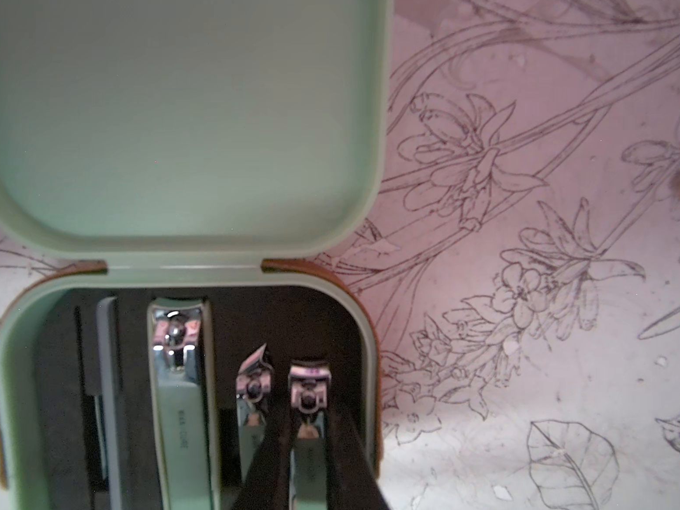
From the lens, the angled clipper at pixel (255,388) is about 0.09 meters away.
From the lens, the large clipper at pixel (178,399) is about 0.09 meters away.
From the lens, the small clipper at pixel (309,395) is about 0.09 meters away.
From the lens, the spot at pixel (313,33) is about 0.09 meters away.
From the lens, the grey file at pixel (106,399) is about 0.09 meters away.
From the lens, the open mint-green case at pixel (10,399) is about 0.08 meters away.
